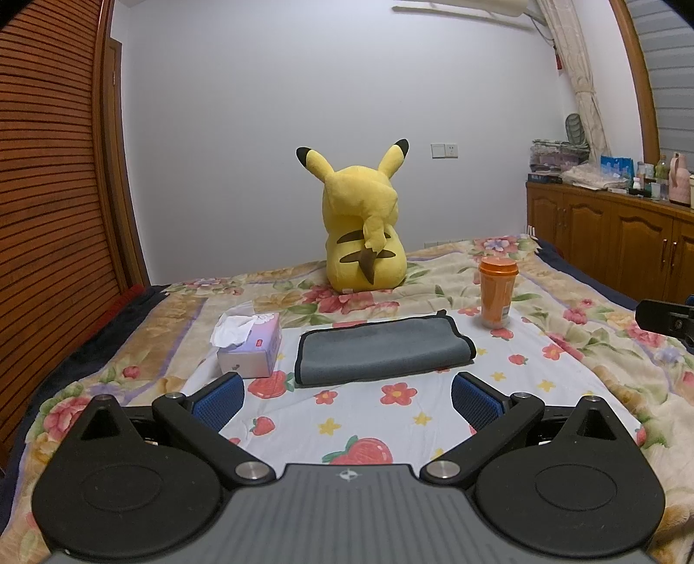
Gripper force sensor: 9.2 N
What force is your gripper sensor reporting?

9.2 N

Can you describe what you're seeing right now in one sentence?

My gripper's two dark fingers are in front of a surface with floral and strawberry-print covers, holding a tissue box, a folded grey cloth, an orange-lidded cup and a yellow plush toy facing the wall.

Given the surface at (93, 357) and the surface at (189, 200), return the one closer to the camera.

The surface at (93, 357)

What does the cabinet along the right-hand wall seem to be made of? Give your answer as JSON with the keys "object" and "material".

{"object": "cabinet", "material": "wood"}

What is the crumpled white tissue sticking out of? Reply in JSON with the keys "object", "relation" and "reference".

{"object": "white tissue", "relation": "sticking out of", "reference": "tissue box"}

